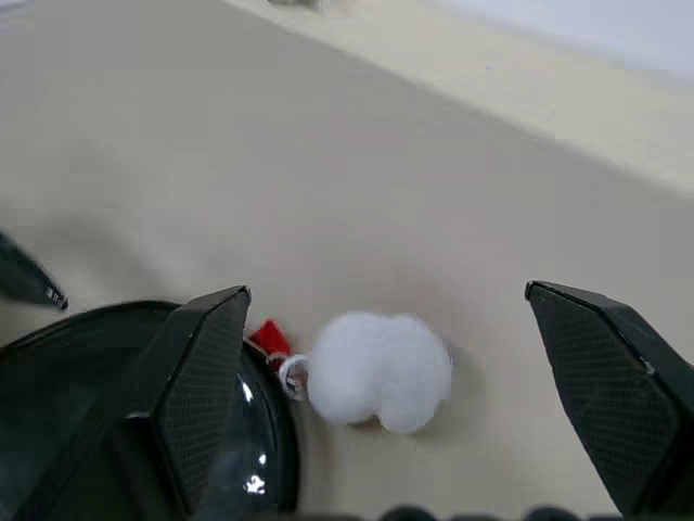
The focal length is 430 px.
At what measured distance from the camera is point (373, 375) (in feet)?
0.61

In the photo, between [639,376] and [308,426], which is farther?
[308,426]

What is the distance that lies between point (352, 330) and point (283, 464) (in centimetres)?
6.5

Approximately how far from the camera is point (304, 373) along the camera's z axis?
0.688 feet

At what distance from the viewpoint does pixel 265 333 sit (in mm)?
222

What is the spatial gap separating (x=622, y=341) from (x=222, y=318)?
0.07m

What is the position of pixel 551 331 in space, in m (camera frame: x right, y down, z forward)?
(0.047, 0.016, 0.095)

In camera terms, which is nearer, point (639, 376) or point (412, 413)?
point (639, 376)

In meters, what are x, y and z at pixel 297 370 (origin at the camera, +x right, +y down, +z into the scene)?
(-0.021, 0.054, 0.211)

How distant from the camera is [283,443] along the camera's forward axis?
19.0 centimetres

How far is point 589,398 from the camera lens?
79 millimetres

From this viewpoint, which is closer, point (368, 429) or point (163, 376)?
point (163, 376)

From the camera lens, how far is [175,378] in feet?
0.21

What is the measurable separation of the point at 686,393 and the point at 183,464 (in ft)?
0.25

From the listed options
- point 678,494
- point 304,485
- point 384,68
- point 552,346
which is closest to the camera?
point 678,494

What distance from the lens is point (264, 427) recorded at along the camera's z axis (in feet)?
0.63

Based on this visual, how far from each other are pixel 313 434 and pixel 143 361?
0.480ft

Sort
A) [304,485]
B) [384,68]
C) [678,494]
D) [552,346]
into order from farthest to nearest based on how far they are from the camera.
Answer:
1. [384,68]
2. [304,485]
3. [552,346]
4. [678,494]

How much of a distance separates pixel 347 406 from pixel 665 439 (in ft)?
0.46

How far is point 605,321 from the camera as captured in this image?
0.247ft

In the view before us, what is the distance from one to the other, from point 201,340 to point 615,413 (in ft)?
0.23

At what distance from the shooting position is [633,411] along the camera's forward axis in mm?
67

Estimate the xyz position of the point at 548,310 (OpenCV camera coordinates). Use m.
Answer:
(0.047, 0.011, 0.097)
